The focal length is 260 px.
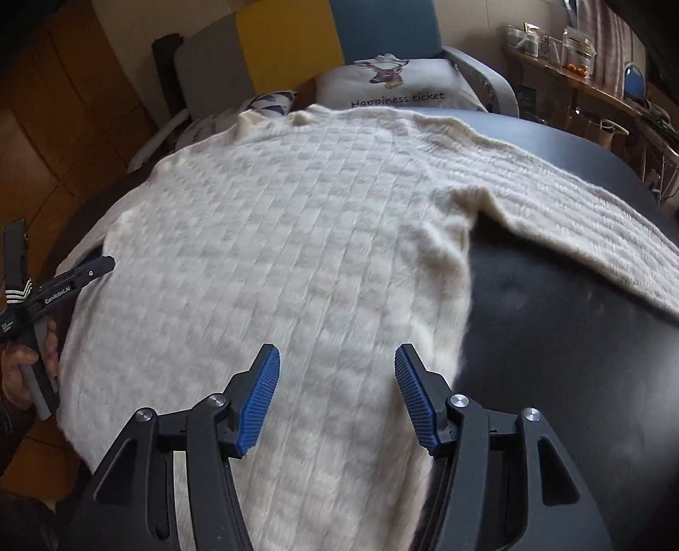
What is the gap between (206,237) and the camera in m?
0.22

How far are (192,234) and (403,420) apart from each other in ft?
0.78

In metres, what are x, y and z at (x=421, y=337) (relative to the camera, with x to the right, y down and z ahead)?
(0.046, 0.030, 0.132)

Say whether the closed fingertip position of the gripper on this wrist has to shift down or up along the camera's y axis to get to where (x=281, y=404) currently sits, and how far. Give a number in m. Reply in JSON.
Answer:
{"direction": "down", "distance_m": 0.030}

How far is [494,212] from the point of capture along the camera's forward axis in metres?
0.16

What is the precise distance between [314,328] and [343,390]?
0.04m

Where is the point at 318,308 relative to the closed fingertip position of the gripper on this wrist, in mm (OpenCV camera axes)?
(-11, -20, 26)

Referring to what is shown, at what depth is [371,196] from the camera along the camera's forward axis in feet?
0.65

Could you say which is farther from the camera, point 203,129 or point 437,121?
point 203,129

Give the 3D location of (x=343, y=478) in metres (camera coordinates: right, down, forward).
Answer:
(0.004, 0.097, 0.102)

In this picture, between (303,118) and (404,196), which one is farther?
(303,118)

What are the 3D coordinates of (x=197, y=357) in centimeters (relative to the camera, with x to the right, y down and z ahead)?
(-9.3, 5.1, 15.3)

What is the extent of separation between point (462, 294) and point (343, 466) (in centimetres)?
11.4

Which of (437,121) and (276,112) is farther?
(276,112)

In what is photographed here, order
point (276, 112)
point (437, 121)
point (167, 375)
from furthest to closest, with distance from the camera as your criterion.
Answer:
1. point (276, 112)
2. point (437, 121)
3. point (167, 375)

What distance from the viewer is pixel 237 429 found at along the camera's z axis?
6.5 cm

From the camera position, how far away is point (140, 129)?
1.04 m

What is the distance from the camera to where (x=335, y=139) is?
0.857 feet

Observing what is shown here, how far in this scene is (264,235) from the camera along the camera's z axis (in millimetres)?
201

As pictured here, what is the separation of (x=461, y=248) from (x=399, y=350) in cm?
8.6

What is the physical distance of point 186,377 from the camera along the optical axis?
0.15 meters

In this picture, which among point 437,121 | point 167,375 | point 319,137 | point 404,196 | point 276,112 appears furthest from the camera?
point 276,112

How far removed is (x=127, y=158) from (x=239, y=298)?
1574 millimetres

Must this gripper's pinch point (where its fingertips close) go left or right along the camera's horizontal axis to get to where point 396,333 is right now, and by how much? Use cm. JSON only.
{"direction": "right", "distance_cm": 3.2}

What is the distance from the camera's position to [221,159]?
304 mm

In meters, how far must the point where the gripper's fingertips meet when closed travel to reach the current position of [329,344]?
0.01

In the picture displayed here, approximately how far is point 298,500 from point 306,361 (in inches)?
3.15
